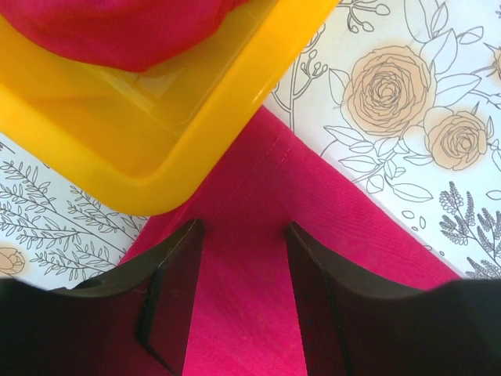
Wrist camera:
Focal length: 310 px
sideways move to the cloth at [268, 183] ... Right 1.3cm.
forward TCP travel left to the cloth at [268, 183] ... 1.3cm.
